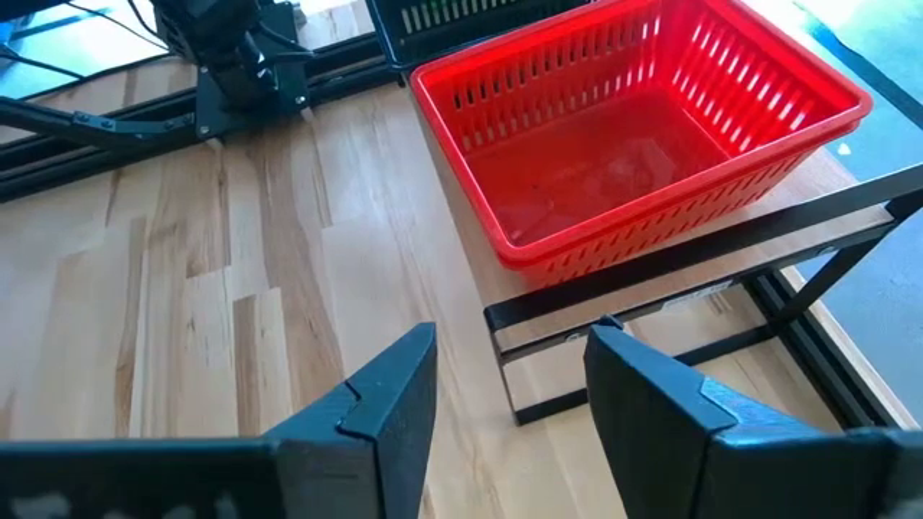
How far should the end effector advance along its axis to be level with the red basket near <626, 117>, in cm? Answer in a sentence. The approach depth from the fingertips to the red basket near <626, 117> is about 17.6 cm.
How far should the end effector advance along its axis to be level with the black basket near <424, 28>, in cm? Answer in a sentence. The approach depth from the fingertips to the black basket near <424, 28> is about 26.6 cm.
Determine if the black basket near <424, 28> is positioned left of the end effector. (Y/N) Y
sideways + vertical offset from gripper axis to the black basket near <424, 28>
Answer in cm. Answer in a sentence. The sideways and vertical offset from the gripper's axis to the black basket near <424, 28> is 4.3 cm to the left and 9.3 cm up.
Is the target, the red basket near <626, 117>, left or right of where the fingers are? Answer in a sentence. The red basket near <626, 117> lies to the gripper's right.
